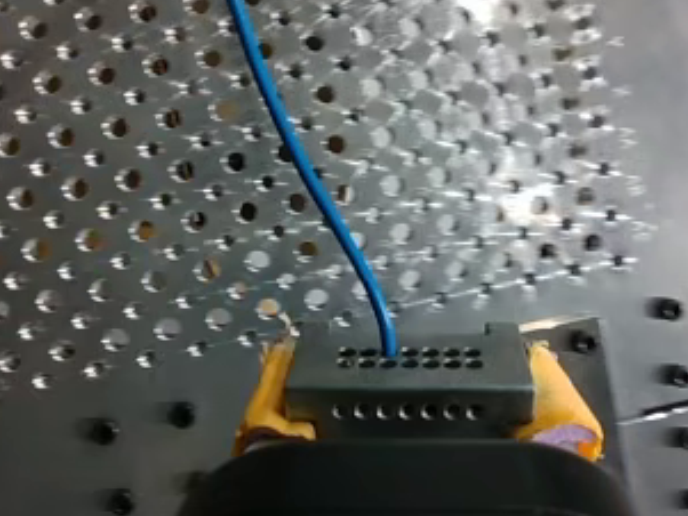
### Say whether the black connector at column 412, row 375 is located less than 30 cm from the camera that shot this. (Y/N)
Y

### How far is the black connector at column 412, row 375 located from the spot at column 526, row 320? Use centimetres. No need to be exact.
19 cm

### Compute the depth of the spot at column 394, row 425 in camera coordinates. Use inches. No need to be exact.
4 in

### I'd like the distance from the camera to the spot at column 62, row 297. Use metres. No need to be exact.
0.28 m

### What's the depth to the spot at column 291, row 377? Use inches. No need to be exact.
4 in

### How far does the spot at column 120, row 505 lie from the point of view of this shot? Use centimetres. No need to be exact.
28 cm

